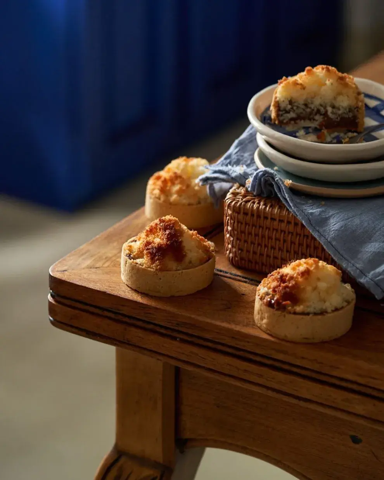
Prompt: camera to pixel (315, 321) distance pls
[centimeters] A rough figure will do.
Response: 72 centimeters, roughly.

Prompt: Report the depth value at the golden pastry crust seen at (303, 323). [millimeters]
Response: The golden pastry crust seen at (303, 323) sits about 726 millimeters away.

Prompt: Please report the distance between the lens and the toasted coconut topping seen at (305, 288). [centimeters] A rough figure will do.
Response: 73 centimeters, roughly.

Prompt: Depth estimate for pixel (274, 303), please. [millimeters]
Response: Roughly 733 millimeters.

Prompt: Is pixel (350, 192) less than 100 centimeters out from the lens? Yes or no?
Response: Yes.

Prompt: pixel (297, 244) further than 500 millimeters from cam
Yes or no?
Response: Yes.

